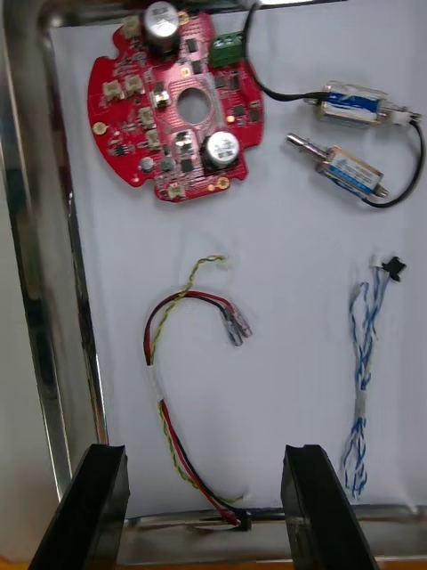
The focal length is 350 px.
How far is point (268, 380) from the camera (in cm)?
21.6
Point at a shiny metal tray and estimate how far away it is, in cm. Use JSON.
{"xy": [37, 176], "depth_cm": 17.6}
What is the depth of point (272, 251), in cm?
20.1
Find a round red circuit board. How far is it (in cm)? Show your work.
Position in the image: (131, 123)
Endpoints: (91, 129), (257, 87)
Span in the image = √((257 − 91)² + (129 − 87)²) = 171 px
Actual span ≈ 8.9 cm
Depth = focal length × actual span ÷ span in the image = 350 × 8.9 ÷ 171 = 18.2 cm
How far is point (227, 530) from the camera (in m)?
0.226
